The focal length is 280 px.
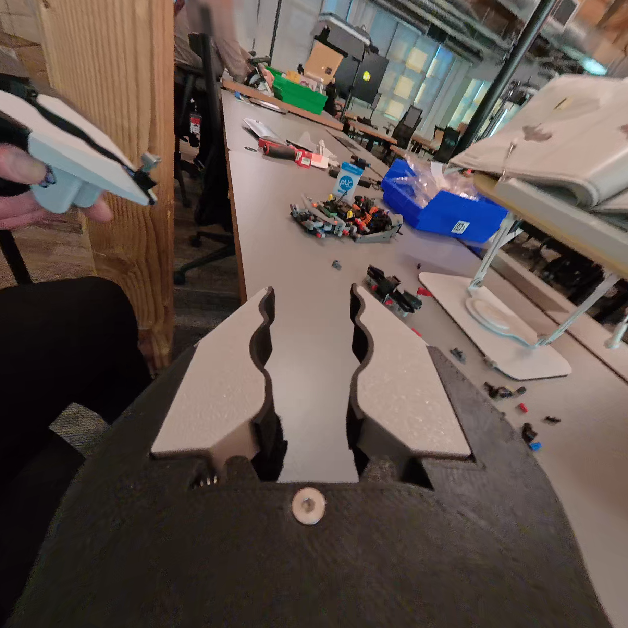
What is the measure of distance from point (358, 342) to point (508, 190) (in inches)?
15.77

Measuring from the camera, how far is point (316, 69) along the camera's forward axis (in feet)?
6.596

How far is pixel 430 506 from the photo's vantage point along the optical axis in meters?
0.050

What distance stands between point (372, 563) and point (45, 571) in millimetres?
53

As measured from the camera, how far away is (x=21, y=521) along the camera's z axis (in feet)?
0.774

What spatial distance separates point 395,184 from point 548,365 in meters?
0.595

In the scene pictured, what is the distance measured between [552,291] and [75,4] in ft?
3.489

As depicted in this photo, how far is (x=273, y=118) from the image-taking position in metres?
1.319

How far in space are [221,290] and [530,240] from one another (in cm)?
404.3

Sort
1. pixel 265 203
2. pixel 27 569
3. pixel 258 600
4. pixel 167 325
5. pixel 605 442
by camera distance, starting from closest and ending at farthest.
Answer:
pixel 258 600 < pixel 27 569 < pixel 605 442 < pixel 265 203 < pixel 167 325

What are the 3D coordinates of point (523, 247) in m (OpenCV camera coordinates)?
(2.826, -0.900, 3.764)

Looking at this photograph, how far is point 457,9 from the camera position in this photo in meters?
4.962

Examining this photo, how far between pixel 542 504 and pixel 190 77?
218.7 cm

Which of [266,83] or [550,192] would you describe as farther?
[266,83]

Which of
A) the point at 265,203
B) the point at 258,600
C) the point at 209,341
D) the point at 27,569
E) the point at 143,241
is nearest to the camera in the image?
the point at 258,600

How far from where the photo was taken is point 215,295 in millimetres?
1405

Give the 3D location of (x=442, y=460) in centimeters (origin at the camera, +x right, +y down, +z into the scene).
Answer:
(2.8, 3.2, 6.1)

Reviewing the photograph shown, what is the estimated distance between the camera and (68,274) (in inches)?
47.27

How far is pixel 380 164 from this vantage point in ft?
4.282

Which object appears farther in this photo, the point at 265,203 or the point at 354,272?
the point at 265,203

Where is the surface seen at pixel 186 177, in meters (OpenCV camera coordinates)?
(-1.064, -1.136, 2.289)

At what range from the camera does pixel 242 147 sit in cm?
75.9

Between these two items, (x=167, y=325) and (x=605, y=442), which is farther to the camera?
(x=167, y=325)
